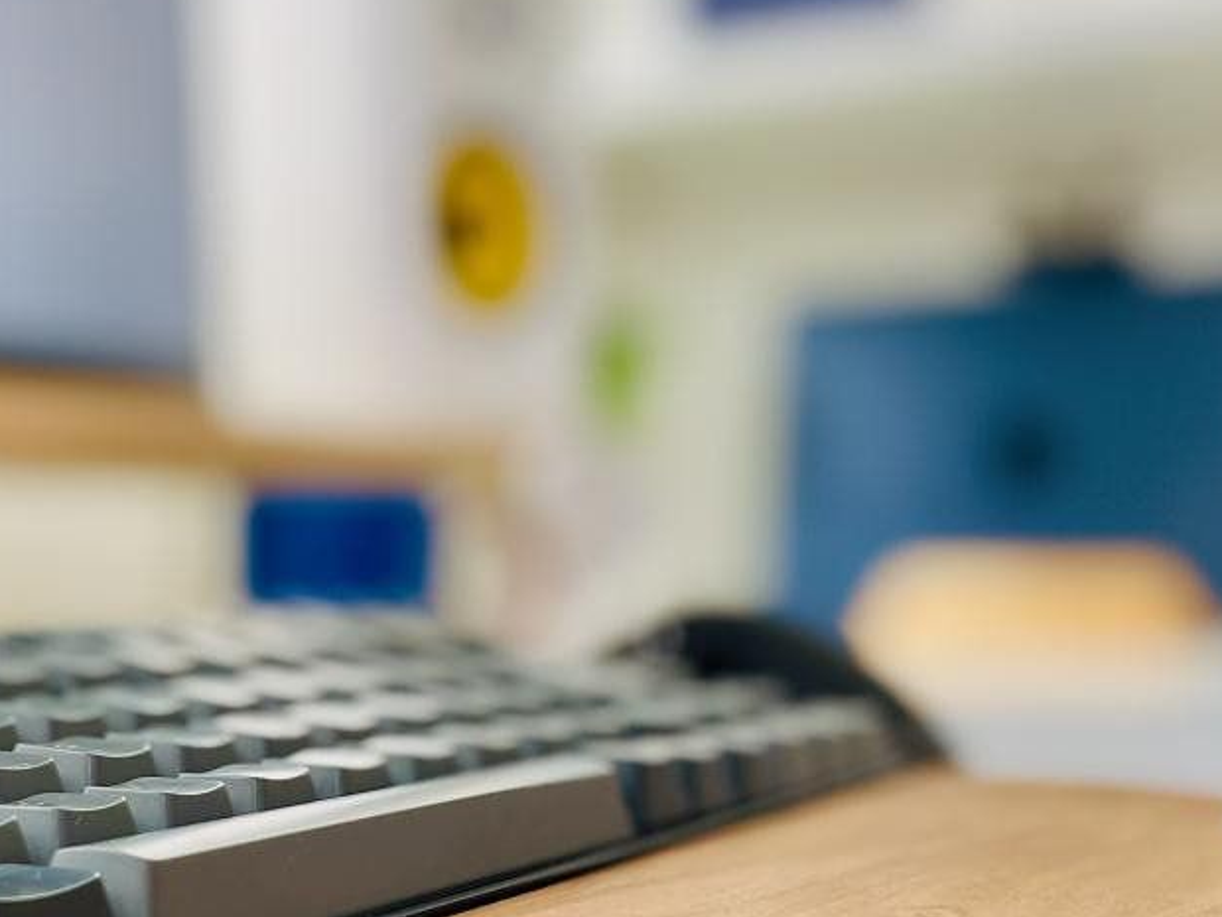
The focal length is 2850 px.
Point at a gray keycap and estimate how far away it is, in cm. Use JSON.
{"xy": [351, 858], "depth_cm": 42.1}
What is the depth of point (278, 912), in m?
0.406
